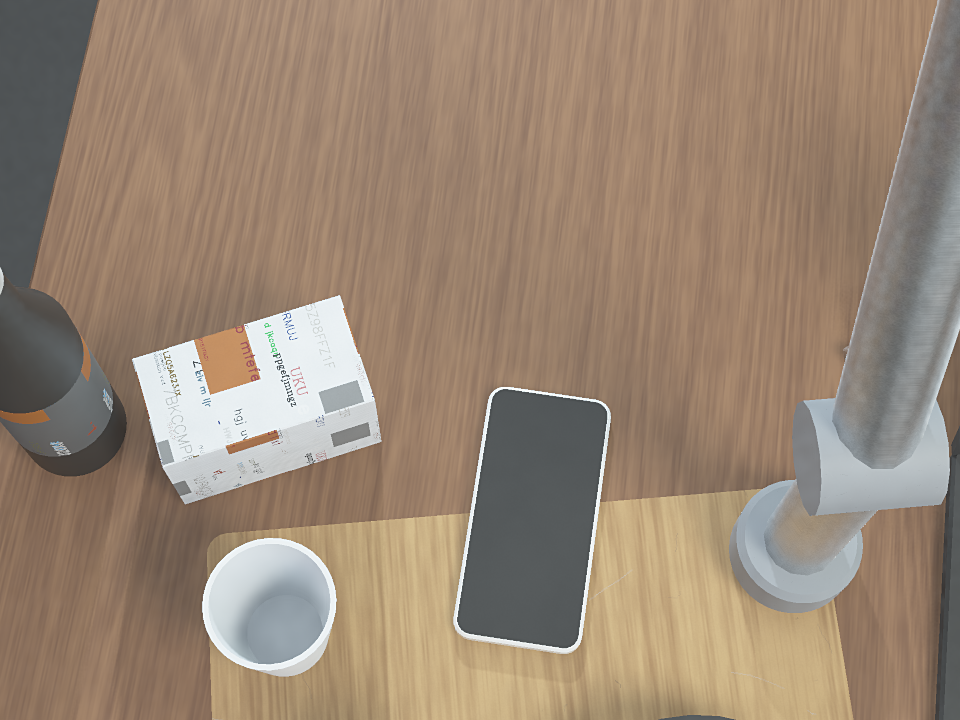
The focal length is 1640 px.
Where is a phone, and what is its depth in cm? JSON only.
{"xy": [533, 521], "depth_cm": 92.8}
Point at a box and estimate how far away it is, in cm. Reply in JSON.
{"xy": [258, 400], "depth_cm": 88.1}
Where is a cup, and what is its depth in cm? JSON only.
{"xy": [270, 606], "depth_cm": 91.5}
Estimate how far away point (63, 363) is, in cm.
81.9
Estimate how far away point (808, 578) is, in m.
0.891
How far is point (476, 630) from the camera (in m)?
0.907
